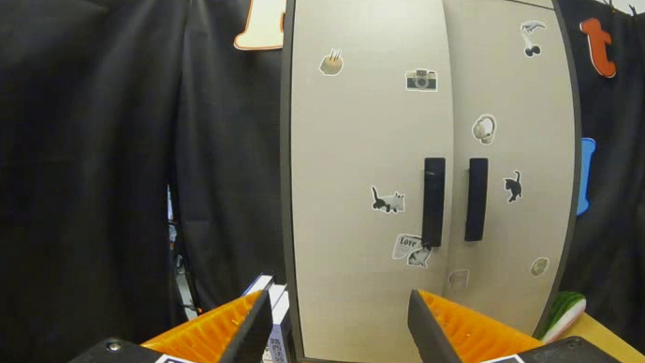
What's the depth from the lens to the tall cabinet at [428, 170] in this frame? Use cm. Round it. The tall cabinet at [428, 170] has a depth from the camera of 41 centimeters.
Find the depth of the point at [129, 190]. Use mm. Seen from the camera, the point at [129, 190] lies at a depth of 634 millimeters.
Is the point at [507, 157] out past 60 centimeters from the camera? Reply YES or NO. NO.
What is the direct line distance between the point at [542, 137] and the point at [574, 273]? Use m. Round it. Between the point at [542, 137] and the point at [574, 273], the distance is 0.82 meters.
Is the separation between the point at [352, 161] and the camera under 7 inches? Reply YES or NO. NO.
